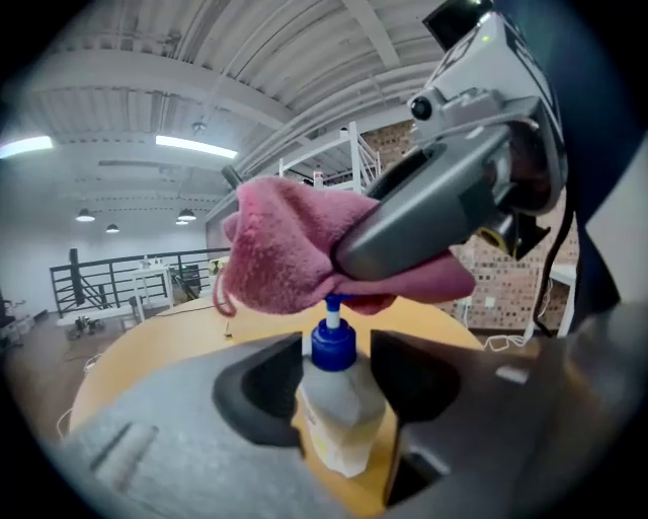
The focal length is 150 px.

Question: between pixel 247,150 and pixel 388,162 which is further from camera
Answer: Pixel 247,150, it's more distant.

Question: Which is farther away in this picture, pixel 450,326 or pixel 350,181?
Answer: Looks like pixel 350,181.

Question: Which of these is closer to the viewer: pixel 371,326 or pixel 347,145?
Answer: Pixel 371,326, by the look of it.

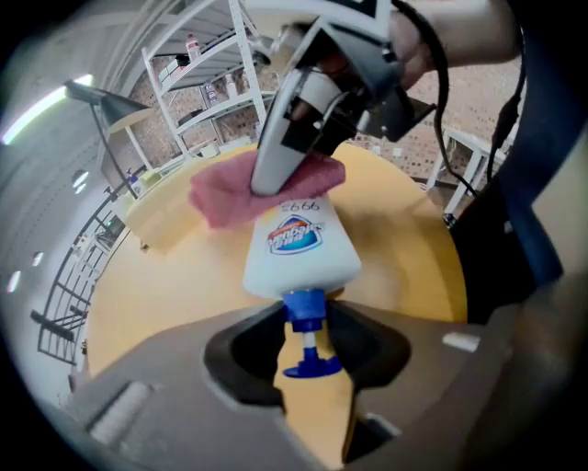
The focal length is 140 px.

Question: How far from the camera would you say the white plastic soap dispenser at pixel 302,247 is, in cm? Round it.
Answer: It's about 10 centimeters away.

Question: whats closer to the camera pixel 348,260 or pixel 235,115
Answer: pixel 348,260

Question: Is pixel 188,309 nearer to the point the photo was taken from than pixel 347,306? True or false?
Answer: false

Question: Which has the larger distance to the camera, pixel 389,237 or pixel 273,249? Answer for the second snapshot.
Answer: Pixel 389,237.

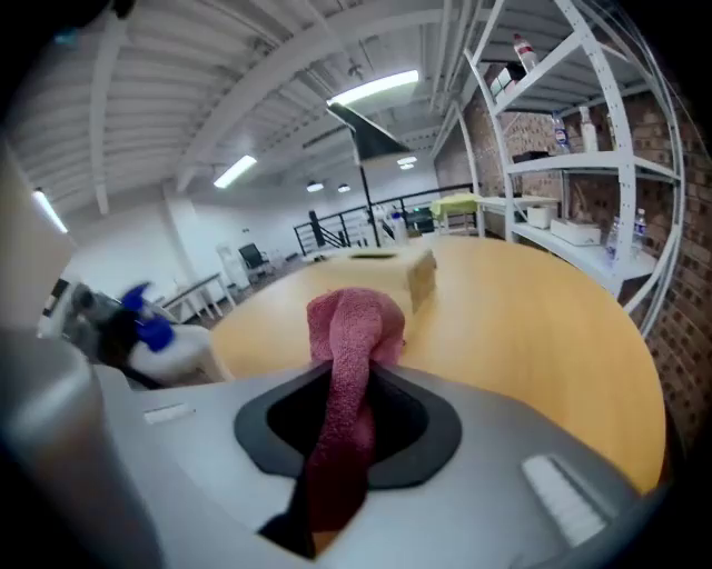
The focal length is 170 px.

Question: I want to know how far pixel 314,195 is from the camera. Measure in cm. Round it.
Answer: Close to 514 centimeters.

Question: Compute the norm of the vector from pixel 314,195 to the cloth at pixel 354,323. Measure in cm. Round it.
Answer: They're about 590 centimeters apart.

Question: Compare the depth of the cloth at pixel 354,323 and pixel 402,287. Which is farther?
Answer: pixel 402,287

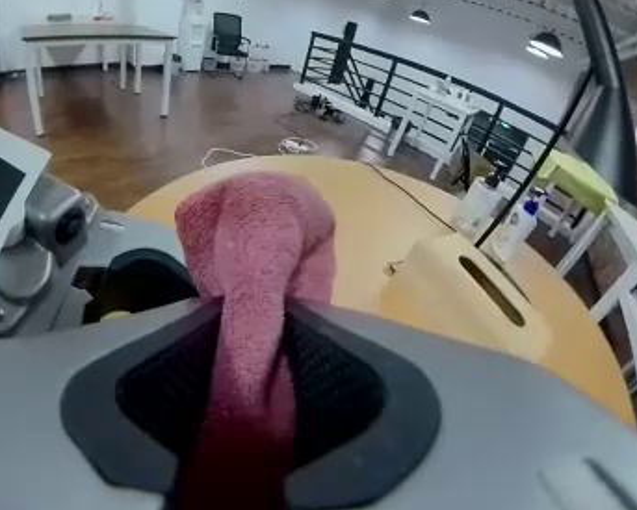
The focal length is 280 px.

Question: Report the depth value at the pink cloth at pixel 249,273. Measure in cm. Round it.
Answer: I'd estimate 10 centimeters.

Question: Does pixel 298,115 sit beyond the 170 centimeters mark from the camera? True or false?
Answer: true

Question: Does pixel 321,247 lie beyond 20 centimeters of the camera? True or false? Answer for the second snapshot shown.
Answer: false

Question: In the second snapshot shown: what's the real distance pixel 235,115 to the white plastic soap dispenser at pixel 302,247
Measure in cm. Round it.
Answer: Estimated: 185 centimeters.

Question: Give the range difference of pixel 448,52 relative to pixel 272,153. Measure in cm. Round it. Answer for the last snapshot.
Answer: Depth difference is 203 centimeters.

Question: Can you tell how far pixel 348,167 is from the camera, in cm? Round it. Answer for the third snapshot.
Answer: It's 478 centimeters away.

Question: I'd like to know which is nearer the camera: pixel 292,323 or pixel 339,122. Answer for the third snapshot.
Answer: pixel 292,323

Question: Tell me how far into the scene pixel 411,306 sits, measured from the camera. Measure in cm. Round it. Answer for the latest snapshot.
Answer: Close to 43 centimeters.

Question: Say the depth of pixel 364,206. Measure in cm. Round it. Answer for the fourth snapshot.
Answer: 60 centimeters or so.

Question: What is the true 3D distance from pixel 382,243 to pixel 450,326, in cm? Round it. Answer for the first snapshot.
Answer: 42 centimeters or so.

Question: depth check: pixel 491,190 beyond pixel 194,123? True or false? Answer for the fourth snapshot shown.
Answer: false

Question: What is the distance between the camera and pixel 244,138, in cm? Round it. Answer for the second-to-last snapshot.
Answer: 229 centimeters.

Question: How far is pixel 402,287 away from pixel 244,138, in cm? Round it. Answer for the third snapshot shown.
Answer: Close to 400 centimeters.

